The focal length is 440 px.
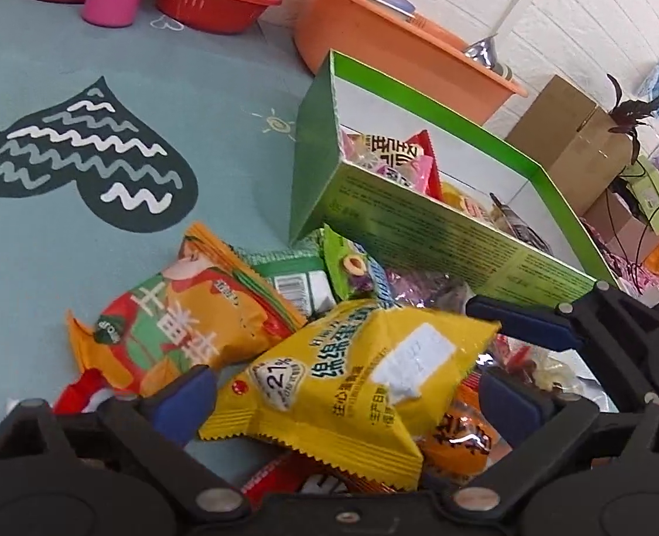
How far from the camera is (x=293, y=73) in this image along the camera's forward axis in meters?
0.46

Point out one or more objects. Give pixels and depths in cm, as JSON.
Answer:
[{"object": "yellow snack packet", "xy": [355, 383], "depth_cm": 12.8}, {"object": "green box", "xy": [453, 231], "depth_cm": 24.4}]

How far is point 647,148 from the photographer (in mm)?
1031

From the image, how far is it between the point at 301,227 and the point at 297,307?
65 millimetres

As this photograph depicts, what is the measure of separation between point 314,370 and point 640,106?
964mm

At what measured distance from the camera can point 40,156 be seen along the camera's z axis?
0.21 metres

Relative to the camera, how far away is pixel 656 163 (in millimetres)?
1098

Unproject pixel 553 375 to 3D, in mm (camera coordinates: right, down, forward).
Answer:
(122, 59, 209)

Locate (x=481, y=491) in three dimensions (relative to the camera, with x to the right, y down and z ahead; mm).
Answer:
(24, 35, 59)

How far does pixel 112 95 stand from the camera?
0.28 meters

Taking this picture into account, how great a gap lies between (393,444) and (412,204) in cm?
14.3

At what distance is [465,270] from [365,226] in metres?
0.08

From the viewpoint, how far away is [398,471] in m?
0.12

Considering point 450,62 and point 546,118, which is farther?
point 546,118

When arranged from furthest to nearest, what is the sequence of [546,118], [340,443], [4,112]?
[546,118]
[4,112]
[340,443]

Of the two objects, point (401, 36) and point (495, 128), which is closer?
point (401, 36)

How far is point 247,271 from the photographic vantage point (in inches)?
7.18

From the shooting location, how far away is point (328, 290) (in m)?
0.20
